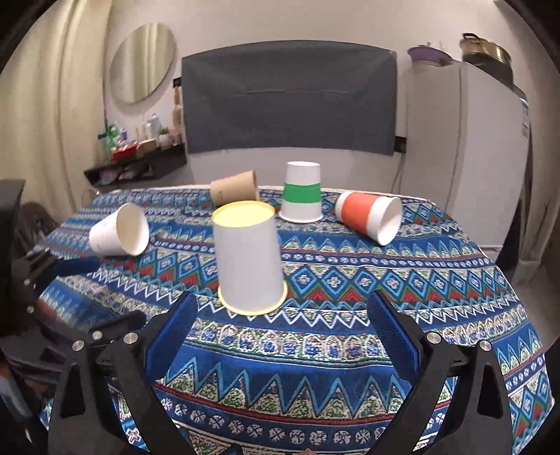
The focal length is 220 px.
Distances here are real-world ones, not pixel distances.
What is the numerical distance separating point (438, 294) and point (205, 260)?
11.91 inches

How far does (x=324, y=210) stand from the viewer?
1.322 ft

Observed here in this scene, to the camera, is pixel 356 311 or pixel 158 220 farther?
pixel 158 220

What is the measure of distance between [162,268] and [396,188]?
1.222 m

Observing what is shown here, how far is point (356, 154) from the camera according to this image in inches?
40.81

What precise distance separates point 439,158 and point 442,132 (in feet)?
0.378

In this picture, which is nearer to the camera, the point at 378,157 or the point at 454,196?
the point at 454,196

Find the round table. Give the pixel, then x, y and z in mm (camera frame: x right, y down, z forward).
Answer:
[455, 298], at (219, 80, 188)

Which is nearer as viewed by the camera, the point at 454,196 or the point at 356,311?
the point at 356,311

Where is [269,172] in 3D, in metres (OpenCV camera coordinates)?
(-0.047, -0.339, 1.154)

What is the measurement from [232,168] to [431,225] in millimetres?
1062

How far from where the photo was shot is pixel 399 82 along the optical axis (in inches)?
31.12

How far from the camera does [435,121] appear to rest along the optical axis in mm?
638

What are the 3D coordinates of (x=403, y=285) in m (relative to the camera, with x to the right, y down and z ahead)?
(0.151, 0.062, 0.220)

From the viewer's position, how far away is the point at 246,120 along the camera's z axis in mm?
1015

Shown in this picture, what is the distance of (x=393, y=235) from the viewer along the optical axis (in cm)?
30.3

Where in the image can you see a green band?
(302, 197)

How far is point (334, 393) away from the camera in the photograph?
125 mm

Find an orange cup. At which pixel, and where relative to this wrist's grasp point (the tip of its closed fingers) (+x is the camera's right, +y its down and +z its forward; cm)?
[368,215], offset (12.6, -6.1, 15.5)

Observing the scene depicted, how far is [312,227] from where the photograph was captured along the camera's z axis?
1.123ft
